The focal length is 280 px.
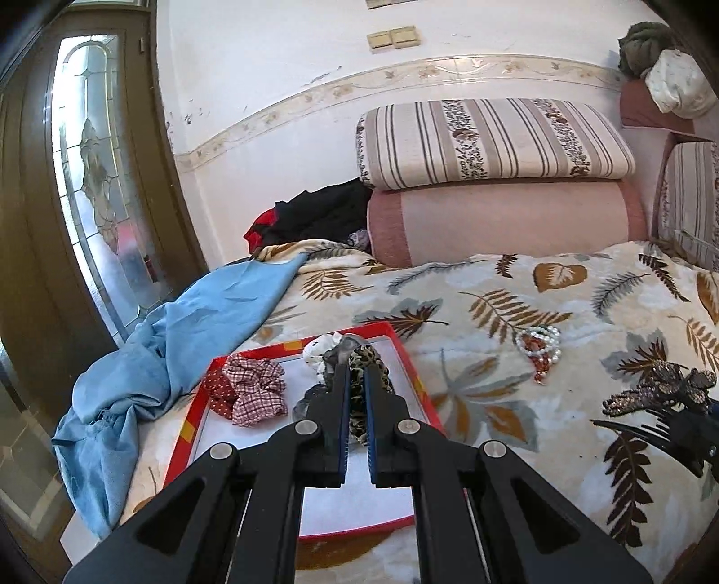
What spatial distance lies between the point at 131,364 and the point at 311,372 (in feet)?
1.03

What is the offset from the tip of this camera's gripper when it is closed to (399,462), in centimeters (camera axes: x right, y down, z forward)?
(1.2, 1.1, -6.3)

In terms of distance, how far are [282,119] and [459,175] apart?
0.72 metres

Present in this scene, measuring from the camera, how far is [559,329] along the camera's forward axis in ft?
0.99

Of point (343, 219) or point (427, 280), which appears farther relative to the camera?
point (343, 219)

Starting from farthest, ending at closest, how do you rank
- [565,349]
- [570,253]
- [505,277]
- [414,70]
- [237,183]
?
1. [237,183]
2. [414,70]
3. [570,253]
4. [505,277]
5. [565,349]

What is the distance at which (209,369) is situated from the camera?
33.9 cm

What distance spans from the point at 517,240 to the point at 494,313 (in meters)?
0.29

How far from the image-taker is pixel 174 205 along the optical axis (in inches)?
38.79

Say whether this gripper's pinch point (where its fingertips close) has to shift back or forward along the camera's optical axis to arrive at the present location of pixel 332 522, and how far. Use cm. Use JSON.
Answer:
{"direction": "forward", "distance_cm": 3.4}

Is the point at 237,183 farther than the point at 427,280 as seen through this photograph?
Yes

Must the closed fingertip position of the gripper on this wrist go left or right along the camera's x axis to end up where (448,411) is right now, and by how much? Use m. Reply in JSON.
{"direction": "right", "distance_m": 0.091}

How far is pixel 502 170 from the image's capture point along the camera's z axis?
19.44 inches

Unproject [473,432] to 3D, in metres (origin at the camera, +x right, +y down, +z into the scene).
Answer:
(0.108, 0.124, 0.221)

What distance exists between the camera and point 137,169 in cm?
77.3

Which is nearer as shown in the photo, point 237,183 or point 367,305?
point 367,305

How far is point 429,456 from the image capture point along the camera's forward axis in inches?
2.55

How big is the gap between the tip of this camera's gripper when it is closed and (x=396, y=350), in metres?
0.22

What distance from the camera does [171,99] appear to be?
2.701 ft

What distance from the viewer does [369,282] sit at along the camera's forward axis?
58.7cm

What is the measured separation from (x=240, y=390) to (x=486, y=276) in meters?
0.46

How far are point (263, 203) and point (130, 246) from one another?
0.59 m

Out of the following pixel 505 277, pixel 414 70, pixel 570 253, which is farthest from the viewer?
pixel 414 70

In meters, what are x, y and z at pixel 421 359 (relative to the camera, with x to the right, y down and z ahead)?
(0.078, 0.073, 0.329)

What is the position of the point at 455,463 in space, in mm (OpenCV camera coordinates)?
(27, 46, 64)

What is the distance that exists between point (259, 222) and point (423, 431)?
1022 mm

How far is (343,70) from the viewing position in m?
0.71
